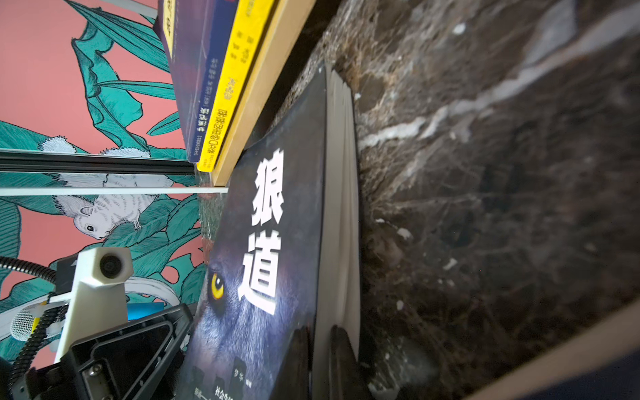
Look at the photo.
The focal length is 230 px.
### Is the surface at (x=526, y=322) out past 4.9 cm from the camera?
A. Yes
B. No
A

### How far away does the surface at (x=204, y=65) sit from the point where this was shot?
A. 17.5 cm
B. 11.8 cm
B

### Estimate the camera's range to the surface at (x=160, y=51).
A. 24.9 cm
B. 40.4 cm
B

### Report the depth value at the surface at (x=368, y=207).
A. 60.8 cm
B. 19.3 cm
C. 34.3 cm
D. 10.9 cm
D

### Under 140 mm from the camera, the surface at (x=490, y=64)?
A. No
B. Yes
B

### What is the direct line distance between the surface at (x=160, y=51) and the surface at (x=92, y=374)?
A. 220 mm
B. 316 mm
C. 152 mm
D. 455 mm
D

